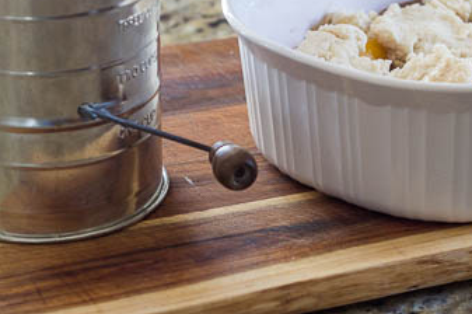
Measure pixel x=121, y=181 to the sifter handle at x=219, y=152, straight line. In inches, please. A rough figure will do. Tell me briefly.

A string stretched from pixel x=121, y=181 to the sifter handle at x=219, y=152 would measure 2 inches.

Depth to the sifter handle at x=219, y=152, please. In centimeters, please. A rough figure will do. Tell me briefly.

Seen from the camera, the sifter handle at x=219, y=152 lies at a depth of 77 centimeters.

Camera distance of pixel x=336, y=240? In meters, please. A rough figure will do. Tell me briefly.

Measured from the camera, pixel x=336, y=240 is 0.79 meters away.

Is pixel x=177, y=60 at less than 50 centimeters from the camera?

no

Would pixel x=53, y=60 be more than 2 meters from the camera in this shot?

no

